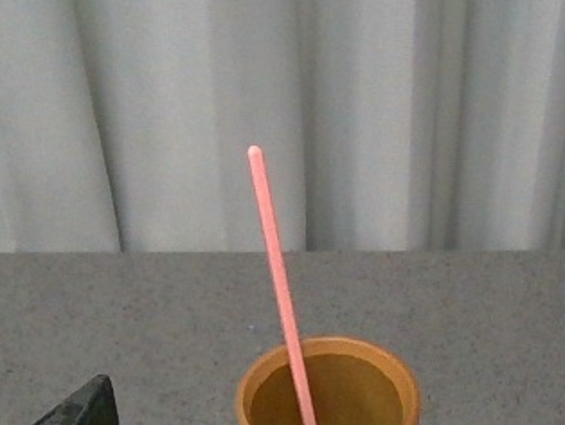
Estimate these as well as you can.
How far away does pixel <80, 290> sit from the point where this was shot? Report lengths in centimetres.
61.4 cm

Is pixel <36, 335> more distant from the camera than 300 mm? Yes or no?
Yes

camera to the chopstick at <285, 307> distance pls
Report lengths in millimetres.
334 mm

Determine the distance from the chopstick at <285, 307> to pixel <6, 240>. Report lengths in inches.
16.8 in

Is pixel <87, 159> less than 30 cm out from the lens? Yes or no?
No

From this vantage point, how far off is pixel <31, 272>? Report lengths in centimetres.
64.2 cm

